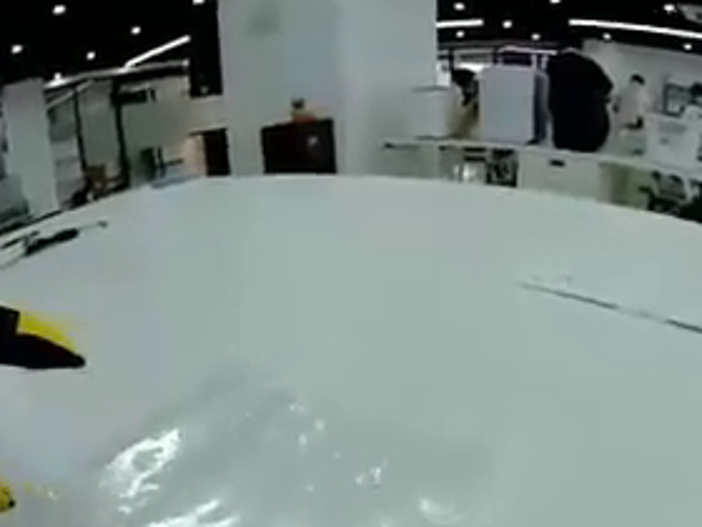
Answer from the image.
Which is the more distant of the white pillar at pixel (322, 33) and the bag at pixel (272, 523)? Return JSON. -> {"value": "white pillar"}
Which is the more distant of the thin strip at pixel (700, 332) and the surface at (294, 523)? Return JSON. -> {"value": "thin strip at pixel (700, 332)"}
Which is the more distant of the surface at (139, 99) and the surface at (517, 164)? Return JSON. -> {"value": "surface at (139, 99)"}
